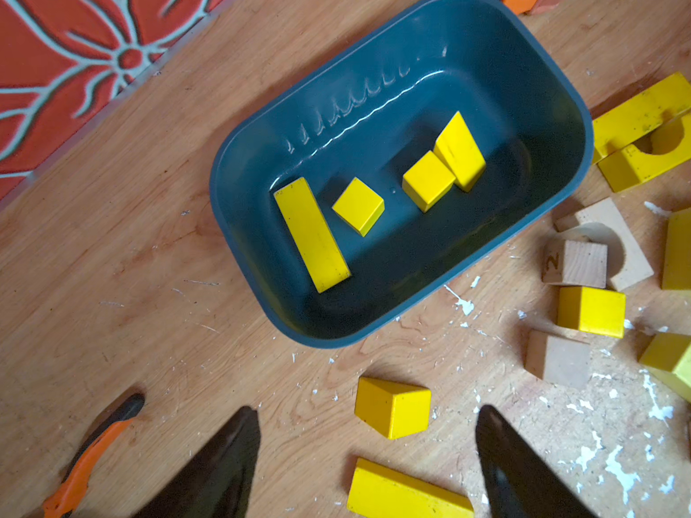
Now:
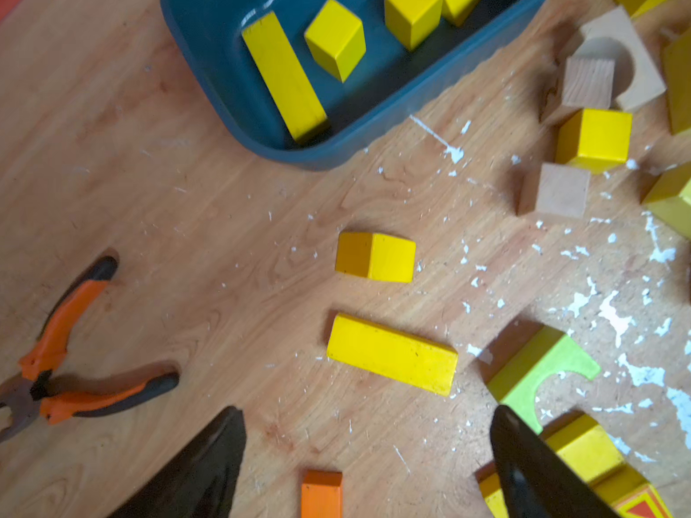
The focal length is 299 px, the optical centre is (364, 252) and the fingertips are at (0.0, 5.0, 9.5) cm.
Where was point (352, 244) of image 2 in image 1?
[373, 400]
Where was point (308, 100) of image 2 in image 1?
[332, 257]
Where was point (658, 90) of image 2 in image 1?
[648, 273]
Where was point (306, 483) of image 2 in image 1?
out of view
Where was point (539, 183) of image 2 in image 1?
[545, 354]
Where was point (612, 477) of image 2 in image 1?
out of view
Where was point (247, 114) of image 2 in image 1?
[275, 272]
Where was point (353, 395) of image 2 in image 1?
out of view
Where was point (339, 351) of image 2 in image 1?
[359, 505]
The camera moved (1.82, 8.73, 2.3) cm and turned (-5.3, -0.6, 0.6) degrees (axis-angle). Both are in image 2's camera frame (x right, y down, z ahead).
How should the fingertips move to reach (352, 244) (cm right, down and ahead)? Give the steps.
In image 1: (373, 400)
Lens distortion: small, but non-square pixels can throw off triangulation
Depth: about 21.6 cm
Right of the camera = (x - centre x) * depth / focal length = (352 - 364) * 21.6 / 299 = -0.9 cm
Down from the camera = (y - centre y) * depth / focal length = (244 - 252) * 21.6 / 299 = -0.6 cm
From the fingertips = (right, down, depth) - fingertips = (-0.9, -0.6, 21.6) - (0.0, 5.0, 9.5) = (-0.9, -5.6, 12.1) cm
Would closing now pinch that exact spot? no
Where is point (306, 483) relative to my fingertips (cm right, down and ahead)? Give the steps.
In image 1: out of view, so can't triangulate
Depth: about 21.4 cm
Right of the camera: about -4.2 cm
Down from the camera: about 15.5 cm
From the fingertips = (right, down, depth) - fingertips = (-4.2, 15.5, 21.4) - (0.0, 5.0, 9.5) = (-4.2, 10.5, 11.9) cm
Would closing now pinch that exact spot? no
